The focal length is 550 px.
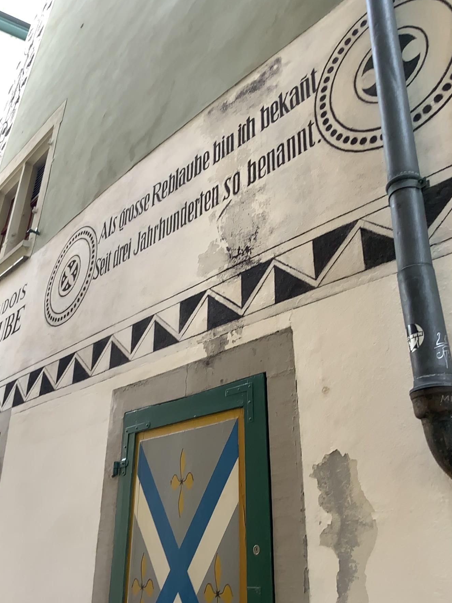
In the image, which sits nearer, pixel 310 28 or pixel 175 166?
pixel 310 28

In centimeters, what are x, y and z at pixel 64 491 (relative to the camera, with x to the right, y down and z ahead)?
(-85, 101, 289)

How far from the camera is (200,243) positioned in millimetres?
2635

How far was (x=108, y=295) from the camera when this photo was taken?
3198mm

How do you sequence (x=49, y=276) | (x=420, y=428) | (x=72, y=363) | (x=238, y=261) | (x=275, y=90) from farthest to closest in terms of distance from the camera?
(x=49, y=276)
(x=72, y=363)
(x=275, y=90)
(x=238, y=261)
(x=420, y=428)

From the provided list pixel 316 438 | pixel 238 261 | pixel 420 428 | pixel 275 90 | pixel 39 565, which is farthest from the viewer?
pixel 39 565

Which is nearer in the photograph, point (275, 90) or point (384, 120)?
point (384, 120)

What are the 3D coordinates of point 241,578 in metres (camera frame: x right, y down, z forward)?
(0.05, 0.94, 1.87)

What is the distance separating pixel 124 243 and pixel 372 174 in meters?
1.70

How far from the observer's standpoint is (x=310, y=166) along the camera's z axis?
87.1 inches

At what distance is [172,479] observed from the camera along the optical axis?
7.52 ft

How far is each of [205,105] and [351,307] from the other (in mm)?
1690

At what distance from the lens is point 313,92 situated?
2349 millimetres

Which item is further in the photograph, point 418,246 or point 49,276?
point 49,276

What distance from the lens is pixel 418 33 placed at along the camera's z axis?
1967 mm

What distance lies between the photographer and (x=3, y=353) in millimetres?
4400

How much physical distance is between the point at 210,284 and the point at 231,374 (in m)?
0.46

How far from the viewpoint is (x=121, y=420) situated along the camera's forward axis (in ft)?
8.97

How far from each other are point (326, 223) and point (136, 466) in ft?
4.45

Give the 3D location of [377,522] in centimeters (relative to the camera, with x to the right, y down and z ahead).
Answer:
(43, 63, 156)

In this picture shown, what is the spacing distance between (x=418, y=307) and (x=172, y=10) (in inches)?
130

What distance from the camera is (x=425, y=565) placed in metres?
1.43

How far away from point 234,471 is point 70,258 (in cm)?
230
